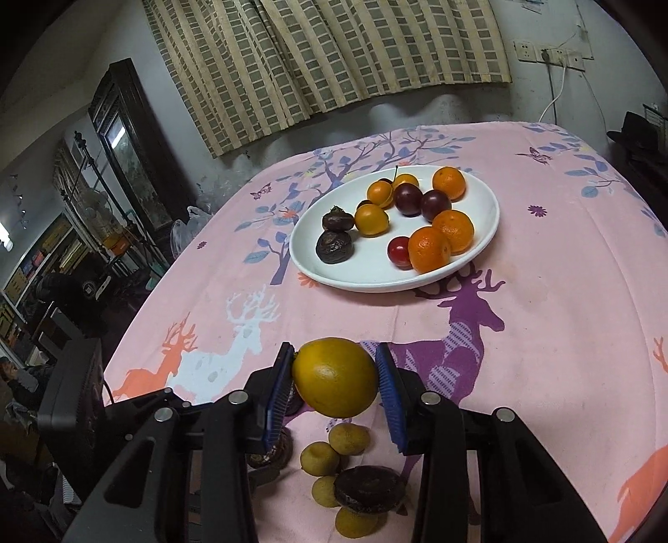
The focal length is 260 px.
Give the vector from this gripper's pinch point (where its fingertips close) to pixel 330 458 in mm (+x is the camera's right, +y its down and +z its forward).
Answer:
(-4, 76, 10)

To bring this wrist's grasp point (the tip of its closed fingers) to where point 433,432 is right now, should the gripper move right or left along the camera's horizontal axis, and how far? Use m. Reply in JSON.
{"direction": "right", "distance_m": 0.027}

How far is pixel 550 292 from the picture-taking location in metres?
0.169

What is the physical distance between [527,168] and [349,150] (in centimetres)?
41.1

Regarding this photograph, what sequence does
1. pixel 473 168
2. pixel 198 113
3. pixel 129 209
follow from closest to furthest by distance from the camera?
pixel 473 168
pixel 198 113
pixel 129 209

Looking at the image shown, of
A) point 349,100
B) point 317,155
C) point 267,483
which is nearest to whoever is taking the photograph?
point 267,483

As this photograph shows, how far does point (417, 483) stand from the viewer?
0.400 feet

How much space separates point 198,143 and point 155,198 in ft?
1.550

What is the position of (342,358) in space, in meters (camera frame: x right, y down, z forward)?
(0.003, 0.031, 0.106)

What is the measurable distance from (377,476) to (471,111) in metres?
1.126

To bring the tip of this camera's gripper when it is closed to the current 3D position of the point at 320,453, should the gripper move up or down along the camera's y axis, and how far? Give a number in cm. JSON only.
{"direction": "down", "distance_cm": 7.3}

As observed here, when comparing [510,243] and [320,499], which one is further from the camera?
[510,243]

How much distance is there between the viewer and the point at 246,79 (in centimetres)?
74.8

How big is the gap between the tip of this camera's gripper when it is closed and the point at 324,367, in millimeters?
26

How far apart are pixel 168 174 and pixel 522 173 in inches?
68.10

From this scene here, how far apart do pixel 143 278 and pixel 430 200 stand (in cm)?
309.8

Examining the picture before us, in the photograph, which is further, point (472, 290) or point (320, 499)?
point (472, 290)

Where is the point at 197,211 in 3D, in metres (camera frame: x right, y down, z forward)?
(-0.714, -0.377, 1.161)

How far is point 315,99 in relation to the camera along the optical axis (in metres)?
0.791

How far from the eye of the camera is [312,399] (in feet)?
0.349

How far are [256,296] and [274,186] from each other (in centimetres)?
37.1

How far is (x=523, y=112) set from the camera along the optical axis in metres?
0.639

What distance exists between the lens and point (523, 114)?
64.3cm

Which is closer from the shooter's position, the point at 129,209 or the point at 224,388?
the point at 224,388

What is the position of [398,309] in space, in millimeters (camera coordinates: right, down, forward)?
(57, 22, 227)

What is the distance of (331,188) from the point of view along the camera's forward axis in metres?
0.461

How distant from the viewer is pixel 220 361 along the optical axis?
0.264 meters
